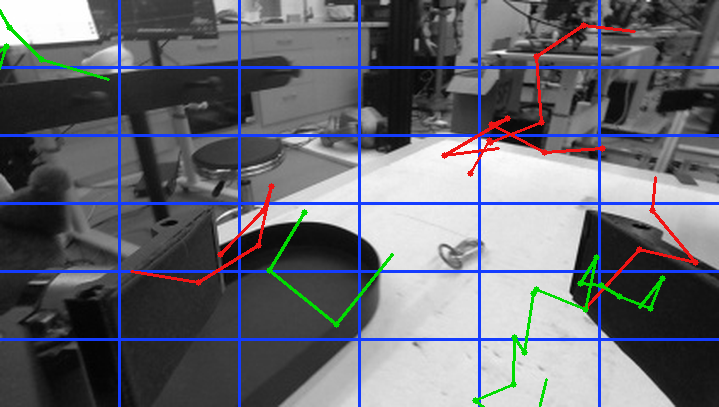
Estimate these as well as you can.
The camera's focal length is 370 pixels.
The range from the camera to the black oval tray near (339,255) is 1.2 ft.
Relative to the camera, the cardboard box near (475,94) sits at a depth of 7.3 ft.
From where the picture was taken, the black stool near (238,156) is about 4.1 ft away.
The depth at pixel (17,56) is 4.0 ft.
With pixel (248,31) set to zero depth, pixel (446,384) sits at -7.7 ft.
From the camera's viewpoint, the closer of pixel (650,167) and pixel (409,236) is pixel (409,236).
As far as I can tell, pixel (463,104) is 7.9 ft from the camera.
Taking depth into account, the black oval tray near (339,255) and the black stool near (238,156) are 3.2 ft apart.
